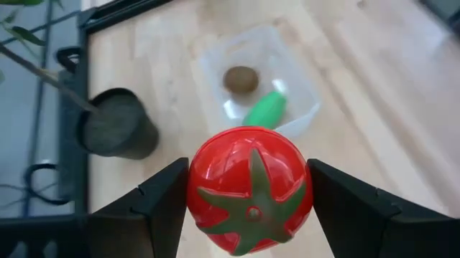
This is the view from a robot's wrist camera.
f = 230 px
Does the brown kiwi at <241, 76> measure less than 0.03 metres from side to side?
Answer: No.
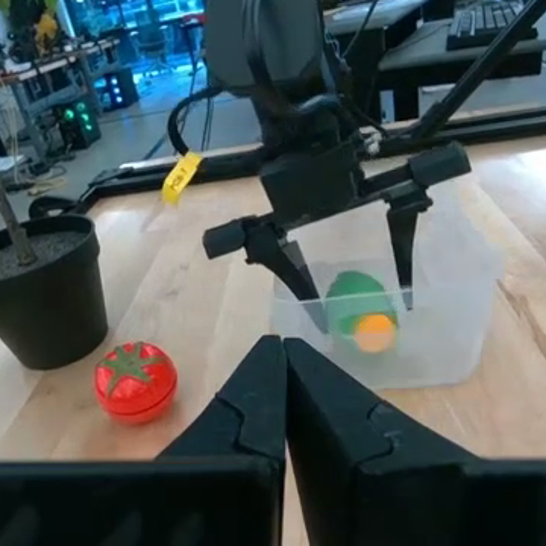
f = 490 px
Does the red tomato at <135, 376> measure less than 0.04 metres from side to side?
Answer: No.
